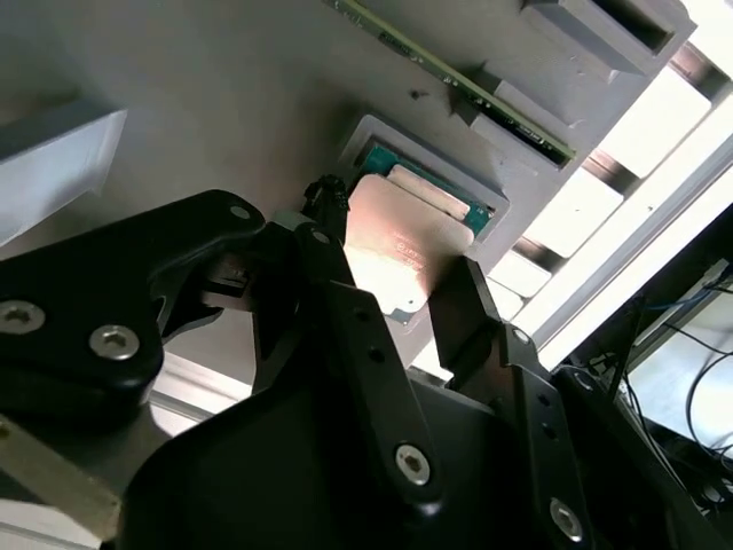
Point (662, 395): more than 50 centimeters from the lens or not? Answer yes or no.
yes
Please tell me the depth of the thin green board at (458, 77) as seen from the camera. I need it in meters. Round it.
Estimated at 0.12 meters.
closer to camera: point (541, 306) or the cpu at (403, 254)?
Looks like the cpu at (403, 254).
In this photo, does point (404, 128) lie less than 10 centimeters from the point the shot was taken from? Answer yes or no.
no
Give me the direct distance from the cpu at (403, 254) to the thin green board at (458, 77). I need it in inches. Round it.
Roughly 2 inches.
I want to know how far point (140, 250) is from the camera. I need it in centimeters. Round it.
The camera is 8 centimeters from point (140, 250).
